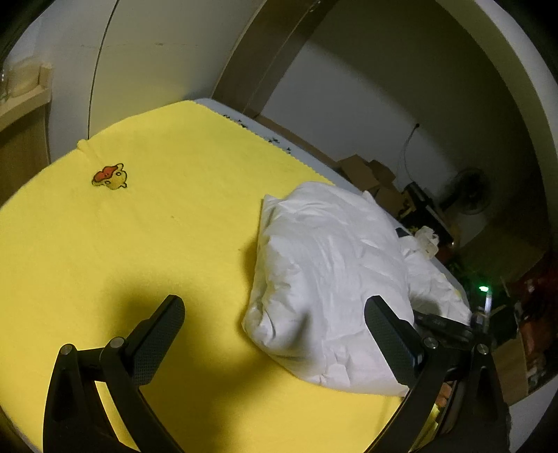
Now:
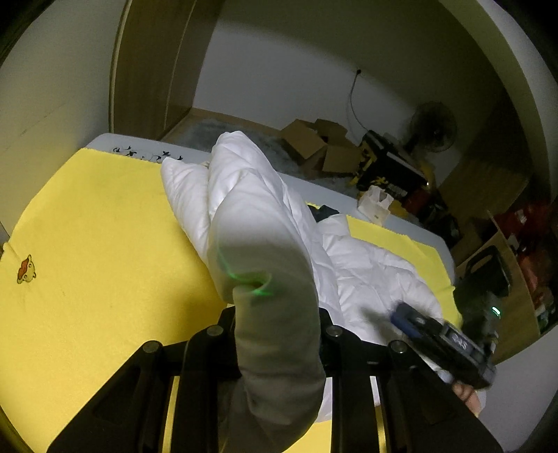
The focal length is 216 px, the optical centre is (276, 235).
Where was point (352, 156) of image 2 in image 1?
[398, 201]
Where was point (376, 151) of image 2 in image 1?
[417, 202]
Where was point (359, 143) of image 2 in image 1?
[401, 191]
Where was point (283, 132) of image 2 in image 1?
[341, 163]
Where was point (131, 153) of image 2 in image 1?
[243, 126]
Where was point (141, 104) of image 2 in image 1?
[236, 91]
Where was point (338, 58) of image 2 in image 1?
[403, 109]
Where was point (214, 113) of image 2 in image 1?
[279, 127]
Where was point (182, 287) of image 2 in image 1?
hidden
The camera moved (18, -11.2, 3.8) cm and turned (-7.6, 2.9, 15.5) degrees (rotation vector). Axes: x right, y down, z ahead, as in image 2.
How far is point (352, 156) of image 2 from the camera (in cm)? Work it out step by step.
Same point in image 1: (398, 201)
Lens distortion: too large to triangulate
Depth by eye ≈ 144.0 cm
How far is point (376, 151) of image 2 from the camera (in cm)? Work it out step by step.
Same point in image 1: (417, 202)
Lens distortion: too large to triangulate
Depth by eye ≈ 143.8 cm
